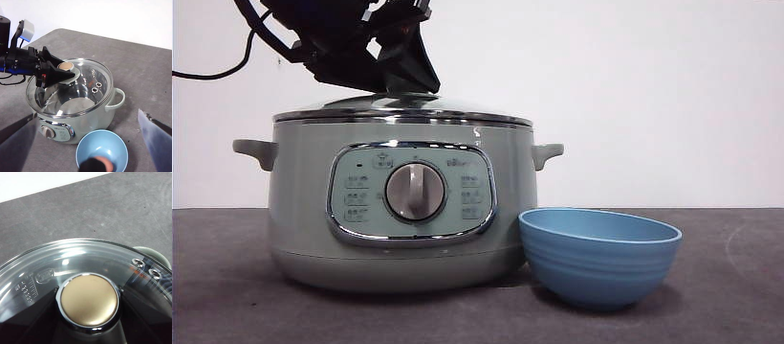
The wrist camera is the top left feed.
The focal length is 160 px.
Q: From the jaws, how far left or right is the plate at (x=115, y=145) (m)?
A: Probably 0.065 metres right.
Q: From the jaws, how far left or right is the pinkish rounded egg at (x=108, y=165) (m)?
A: Probably 0.044 metres right.
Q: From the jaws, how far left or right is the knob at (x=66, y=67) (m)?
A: Probably 0.059 metres left.
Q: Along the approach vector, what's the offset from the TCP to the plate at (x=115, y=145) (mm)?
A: 211 millimetres in the pointing direction.
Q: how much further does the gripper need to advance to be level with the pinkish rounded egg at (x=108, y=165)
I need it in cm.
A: Around 17.1 centimetres forward.
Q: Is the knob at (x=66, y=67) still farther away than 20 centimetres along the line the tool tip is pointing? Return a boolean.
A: True
